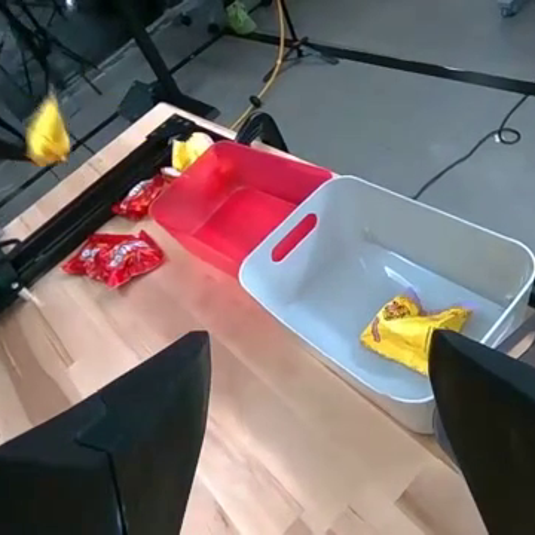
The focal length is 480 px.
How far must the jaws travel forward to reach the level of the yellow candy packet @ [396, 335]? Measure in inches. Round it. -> 9 inches
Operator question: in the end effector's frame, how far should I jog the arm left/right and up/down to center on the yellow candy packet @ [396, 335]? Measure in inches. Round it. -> 3 inches right, 5 inches down
